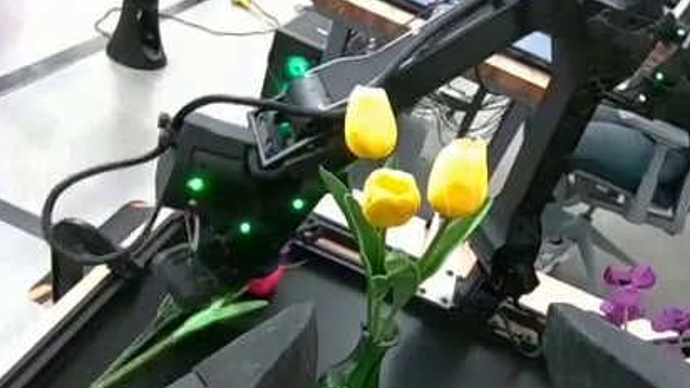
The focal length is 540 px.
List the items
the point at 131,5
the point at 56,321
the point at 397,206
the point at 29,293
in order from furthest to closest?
the point at 131,5, the point at 29,293, the point at 56,321, the point at 397,206

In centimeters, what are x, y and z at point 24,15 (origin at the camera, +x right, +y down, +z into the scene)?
(-143.0, -79.3, 260.9)

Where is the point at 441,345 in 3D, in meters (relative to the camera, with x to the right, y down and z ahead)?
(0.114, 0.179, 0.623)

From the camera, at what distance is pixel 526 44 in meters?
1.611

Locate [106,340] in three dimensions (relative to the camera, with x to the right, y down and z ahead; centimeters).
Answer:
(-22.3, 13.8, 51.6)

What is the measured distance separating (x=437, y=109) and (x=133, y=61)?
4.746 feet

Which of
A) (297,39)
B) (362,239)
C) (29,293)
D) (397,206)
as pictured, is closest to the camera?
(397,206)

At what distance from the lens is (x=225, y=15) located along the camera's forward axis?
127.89 inches

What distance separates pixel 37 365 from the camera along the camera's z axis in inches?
18.27

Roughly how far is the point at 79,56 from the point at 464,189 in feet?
8.420

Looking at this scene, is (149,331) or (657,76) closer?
(149,331)

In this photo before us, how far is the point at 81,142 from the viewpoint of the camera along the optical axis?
79.91 inches

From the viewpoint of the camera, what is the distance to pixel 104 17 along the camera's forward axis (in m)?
2.827

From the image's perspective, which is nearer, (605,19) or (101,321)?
(605,19)

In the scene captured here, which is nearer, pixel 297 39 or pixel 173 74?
pixel 297 39

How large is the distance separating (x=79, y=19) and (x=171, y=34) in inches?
16.18

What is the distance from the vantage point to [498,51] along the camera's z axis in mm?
428

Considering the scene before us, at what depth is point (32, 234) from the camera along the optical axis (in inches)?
64.91

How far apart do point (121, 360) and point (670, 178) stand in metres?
1.980

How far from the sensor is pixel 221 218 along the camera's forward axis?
0.466 m

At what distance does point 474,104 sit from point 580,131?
7.441ft

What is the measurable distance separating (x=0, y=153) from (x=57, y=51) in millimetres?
756

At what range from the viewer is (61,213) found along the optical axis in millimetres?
1745
